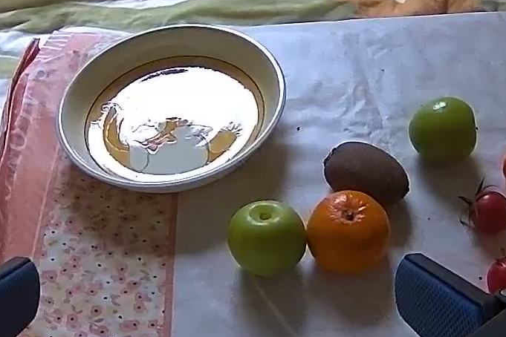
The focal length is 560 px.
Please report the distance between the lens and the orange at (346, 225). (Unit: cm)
The depth is 35.8 cm.
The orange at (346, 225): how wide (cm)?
5.7 cm wide.
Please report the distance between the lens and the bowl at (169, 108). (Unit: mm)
505 mm, roughly.
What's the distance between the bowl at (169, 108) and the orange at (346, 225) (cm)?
Looks like 21.3 cm.
